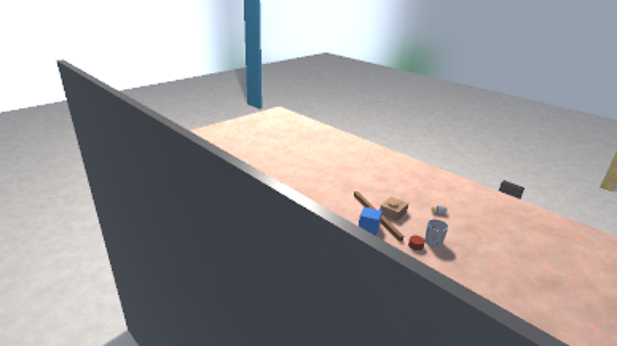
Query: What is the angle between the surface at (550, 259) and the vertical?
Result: Around 90 deg.
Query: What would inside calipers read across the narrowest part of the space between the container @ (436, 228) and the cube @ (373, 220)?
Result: Around 11.3 centimeters.
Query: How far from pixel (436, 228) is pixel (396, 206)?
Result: Around 12.3 centimeters.
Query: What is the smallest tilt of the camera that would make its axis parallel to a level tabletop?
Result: Around 27 deg.
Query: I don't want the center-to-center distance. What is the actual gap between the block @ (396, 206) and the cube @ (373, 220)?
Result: Around 4.8 centimeters.
